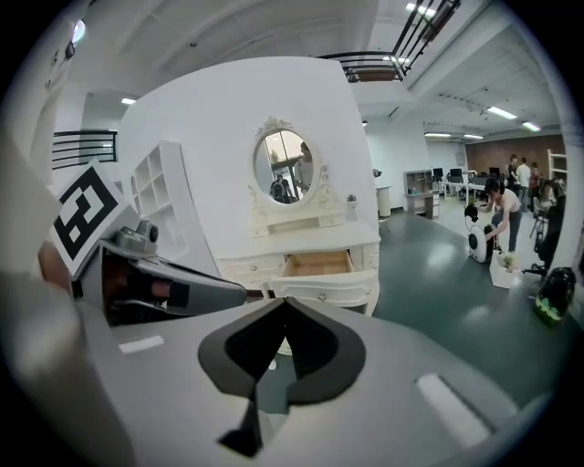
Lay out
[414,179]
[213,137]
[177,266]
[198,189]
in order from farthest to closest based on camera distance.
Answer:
[414,179] > [198,189] > [213,137] > [177,266]

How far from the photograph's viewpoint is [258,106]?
84.6 cm

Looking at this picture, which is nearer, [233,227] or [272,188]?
[272,188]

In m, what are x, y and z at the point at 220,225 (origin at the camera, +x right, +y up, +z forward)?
(-0.692, 0.059, 1.280)

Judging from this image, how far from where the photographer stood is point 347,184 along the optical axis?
35.81 inches

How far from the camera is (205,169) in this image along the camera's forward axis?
1137 mm

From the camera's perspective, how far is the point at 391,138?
2891 mm

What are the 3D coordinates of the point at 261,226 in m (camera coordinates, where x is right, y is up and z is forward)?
(-0.218, 0.038, 1.024)

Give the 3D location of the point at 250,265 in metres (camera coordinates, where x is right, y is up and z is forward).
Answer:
(-0.238, -0.205, 0.795)

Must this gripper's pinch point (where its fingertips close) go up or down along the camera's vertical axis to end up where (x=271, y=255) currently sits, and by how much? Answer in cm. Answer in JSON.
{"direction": "down", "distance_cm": 8.1}

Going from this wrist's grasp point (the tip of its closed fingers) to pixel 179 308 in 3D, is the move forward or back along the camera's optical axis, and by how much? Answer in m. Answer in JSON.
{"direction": "back", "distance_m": 0.019}

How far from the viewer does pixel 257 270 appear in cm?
80.1

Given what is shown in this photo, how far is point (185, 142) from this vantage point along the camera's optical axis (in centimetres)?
110.0

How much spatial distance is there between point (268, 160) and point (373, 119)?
3.997 meters

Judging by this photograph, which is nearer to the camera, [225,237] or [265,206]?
[265,206]

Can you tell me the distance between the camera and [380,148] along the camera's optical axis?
3.076 meters

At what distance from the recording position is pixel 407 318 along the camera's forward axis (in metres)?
0.760

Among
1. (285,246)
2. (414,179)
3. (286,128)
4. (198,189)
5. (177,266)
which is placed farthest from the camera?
(414,179)

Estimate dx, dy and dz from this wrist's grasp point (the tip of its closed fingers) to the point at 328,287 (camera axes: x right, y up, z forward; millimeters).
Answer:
(143, -145, 352)

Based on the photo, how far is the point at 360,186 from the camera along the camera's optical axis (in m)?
0.894

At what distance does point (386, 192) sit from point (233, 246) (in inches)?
136.04

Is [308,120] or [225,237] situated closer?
[308,120]

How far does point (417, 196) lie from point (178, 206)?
503.2 cm

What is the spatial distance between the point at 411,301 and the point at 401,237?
145.7 cm

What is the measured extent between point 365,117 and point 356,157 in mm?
3513

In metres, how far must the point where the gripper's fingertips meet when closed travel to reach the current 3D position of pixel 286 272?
0.569

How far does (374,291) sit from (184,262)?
148.3cm
